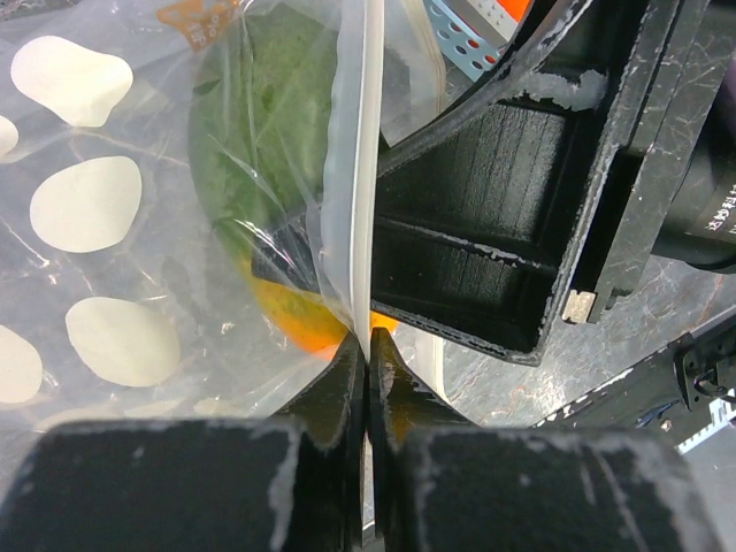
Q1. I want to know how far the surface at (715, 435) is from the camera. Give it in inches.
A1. It's about 18.7 inches away.

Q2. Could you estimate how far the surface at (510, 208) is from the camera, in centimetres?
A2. The camera is 10.8 centimetres from the surface at (510, 208).

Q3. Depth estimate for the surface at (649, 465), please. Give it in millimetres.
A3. The depth is 32 millimetres.

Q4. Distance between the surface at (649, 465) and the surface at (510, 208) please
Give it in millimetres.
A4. I get 83 millimetres.

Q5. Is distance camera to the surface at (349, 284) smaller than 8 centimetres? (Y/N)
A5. N.

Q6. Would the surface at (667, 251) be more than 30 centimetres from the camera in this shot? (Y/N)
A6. N.

